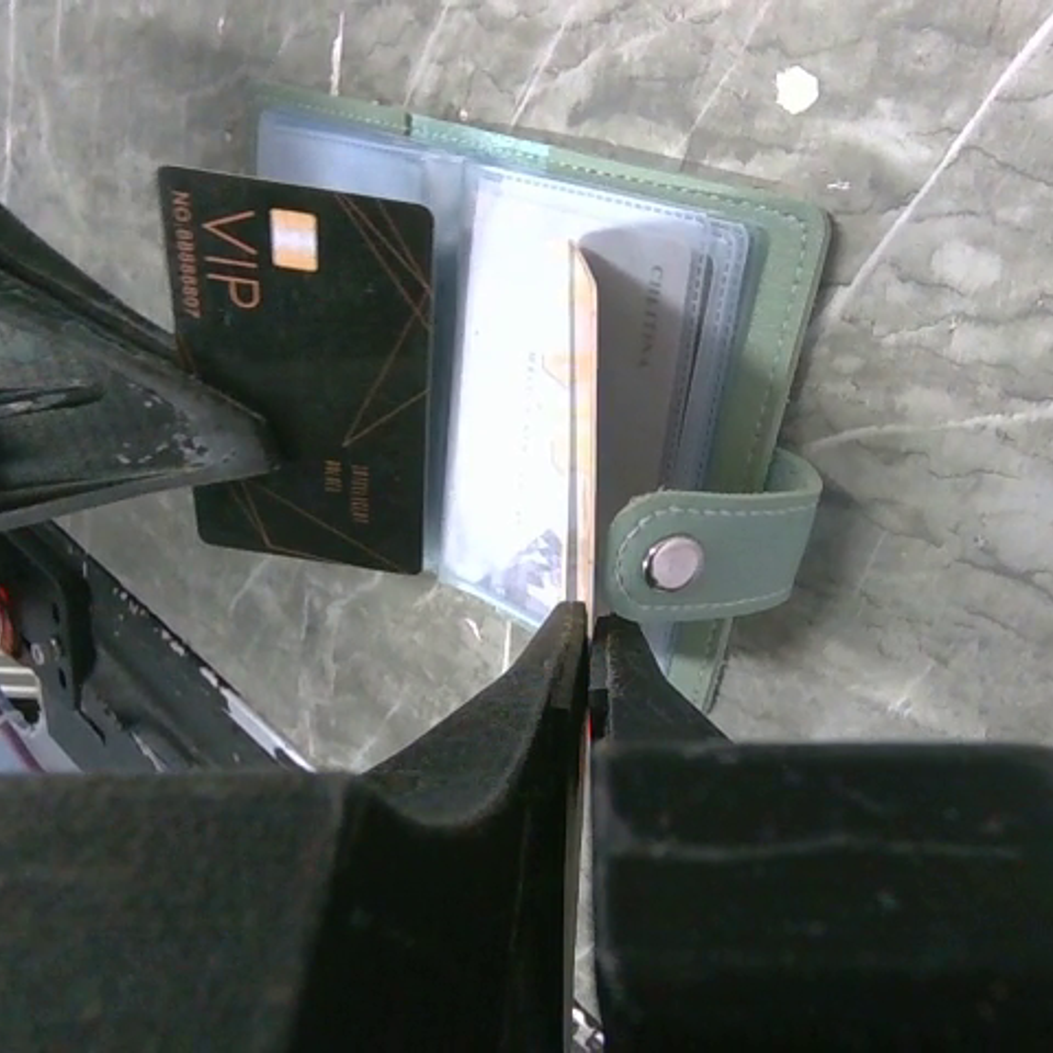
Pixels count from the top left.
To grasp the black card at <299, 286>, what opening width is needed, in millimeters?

52

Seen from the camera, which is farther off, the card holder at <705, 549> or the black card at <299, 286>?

black card

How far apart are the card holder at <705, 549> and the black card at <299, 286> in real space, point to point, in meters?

0.100

